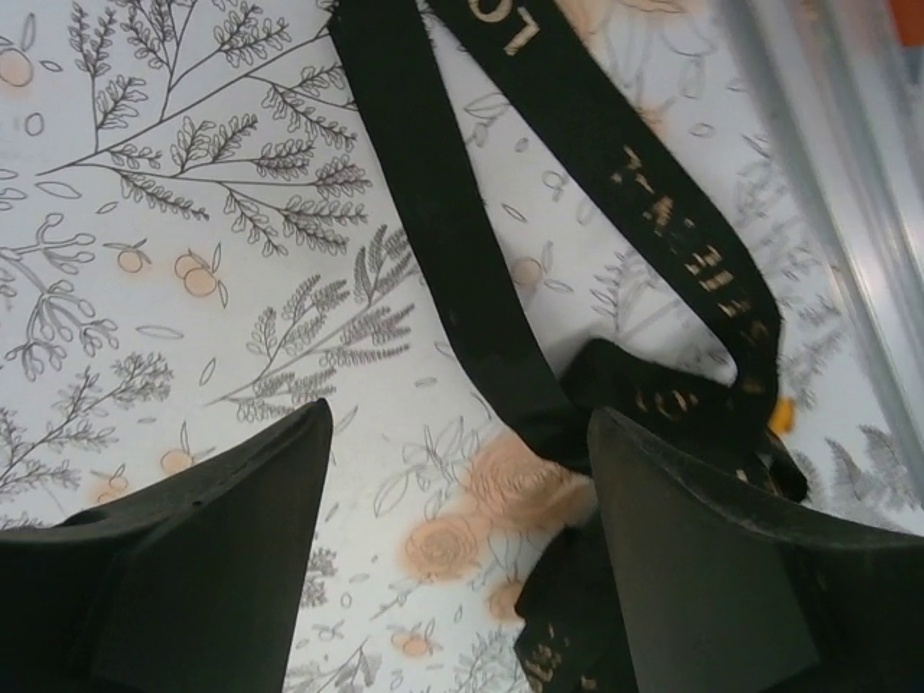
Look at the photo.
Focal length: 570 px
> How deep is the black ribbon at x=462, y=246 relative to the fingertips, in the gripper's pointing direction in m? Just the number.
0.050
